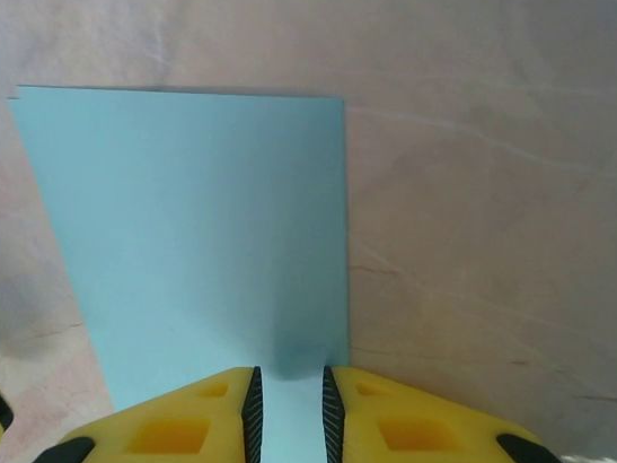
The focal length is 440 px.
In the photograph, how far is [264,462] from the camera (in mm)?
124

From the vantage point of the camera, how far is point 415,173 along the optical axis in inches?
2.64

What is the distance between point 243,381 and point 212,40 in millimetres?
61

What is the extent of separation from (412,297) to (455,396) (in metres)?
0.021

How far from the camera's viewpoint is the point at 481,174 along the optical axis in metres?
0.062

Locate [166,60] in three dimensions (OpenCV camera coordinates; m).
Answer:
(-0.027, -0.032, 0.081)

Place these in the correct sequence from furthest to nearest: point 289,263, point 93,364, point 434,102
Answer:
point 93,364
point 289,263
point 434,102

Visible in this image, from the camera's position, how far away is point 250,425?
0.259ft

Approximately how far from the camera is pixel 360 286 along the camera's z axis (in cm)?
8.1

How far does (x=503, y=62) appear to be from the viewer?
0.182 ft

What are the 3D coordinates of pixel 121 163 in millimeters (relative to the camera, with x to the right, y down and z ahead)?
(-44, -16, 101)

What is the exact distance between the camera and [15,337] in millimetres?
188

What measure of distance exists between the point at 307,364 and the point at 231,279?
2.5 centimetres

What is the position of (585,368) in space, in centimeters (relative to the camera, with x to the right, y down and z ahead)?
(4.1, 2.0, 6.7)

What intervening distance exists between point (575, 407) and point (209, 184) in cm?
7.4

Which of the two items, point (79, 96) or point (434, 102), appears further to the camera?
point (79, 96)

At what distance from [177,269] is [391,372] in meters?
0.055

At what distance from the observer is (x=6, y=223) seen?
14.5 cm

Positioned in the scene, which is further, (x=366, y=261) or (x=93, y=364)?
(x=93, y=364)

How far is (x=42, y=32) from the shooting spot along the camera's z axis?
9.5 centimetres

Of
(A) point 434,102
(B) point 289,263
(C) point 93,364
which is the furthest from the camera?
(C) point 93,364

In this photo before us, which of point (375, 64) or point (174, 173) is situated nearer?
point (375, 64)

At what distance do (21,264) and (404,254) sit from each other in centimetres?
14.2
